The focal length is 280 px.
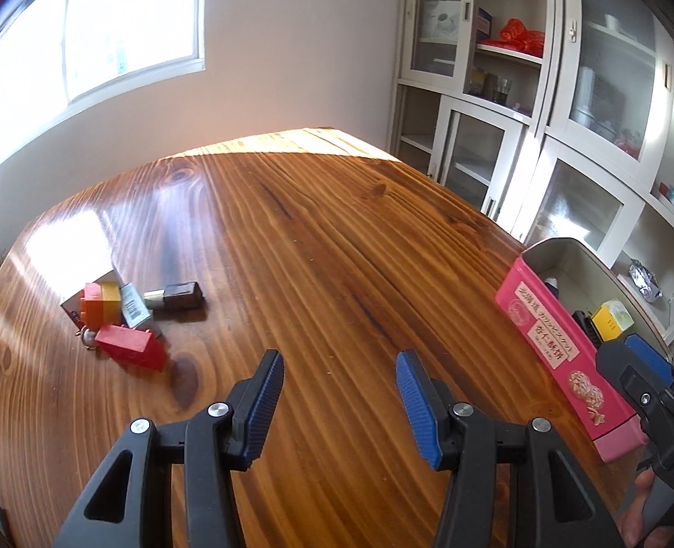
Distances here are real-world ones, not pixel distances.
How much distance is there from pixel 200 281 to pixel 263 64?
45.71 inches

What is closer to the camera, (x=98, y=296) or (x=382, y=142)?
(x=98, y=296)

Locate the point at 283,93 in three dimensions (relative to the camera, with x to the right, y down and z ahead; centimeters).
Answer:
(-24.4, -83.3, 107.2)

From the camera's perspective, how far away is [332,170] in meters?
0.488

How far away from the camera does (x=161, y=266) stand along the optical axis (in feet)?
0.927

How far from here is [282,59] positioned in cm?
96.1

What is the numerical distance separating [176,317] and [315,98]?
128.4 cm

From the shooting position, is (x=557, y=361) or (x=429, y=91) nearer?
(x=557, y=361)

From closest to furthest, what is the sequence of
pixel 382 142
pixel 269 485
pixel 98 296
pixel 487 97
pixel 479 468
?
pixel 479 468, pixel 269 485, pixel 98 296, pixel 487 97, pixel 382 142

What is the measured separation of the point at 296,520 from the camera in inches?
4.77

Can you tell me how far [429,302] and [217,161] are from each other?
517 mm

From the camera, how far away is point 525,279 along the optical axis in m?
0.221

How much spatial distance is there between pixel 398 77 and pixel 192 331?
1.556 metres

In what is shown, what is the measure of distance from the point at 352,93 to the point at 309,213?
3.922 feet

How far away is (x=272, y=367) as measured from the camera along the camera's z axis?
10.3 cm

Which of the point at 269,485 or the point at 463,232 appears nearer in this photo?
the point at 269,485

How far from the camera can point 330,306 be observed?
0.832 feet

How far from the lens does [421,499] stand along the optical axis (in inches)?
5.20

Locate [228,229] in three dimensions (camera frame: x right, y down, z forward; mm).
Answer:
(-139, -59, 338)

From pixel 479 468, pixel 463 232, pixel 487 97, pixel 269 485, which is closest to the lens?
pixel 479 468

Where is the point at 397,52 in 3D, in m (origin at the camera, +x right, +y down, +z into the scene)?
(0.319, -1.194, 1.118)

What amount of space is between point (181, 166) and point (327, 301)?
51.1 centimetres

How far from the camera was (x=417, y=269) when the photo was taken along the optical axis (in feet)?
0.978
